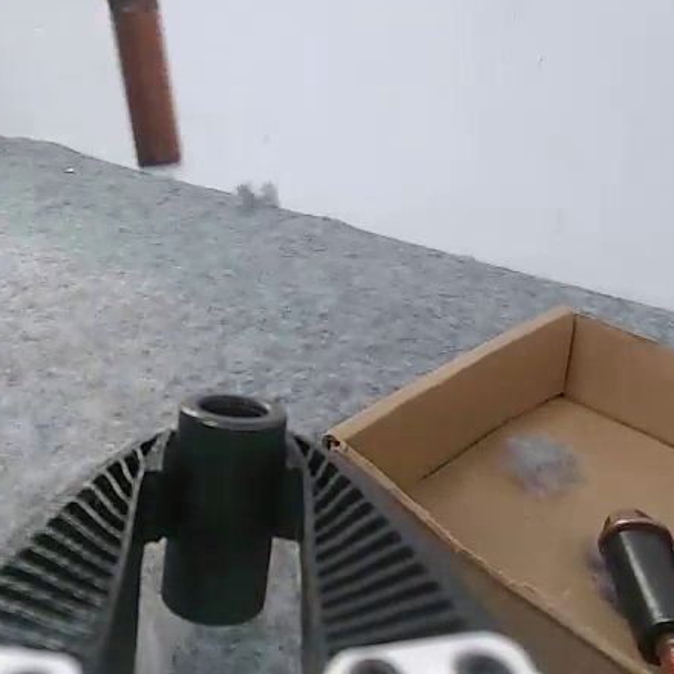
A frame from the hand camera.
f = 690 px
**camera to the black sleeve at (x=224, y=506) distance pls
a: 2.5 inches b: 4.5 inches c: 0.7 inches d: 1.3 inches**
b

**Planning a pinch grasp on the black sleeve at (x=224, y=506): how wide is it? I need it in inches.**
0.8 inches

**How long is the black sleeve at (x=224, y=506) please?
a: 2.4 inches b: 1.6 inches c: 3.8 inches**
b

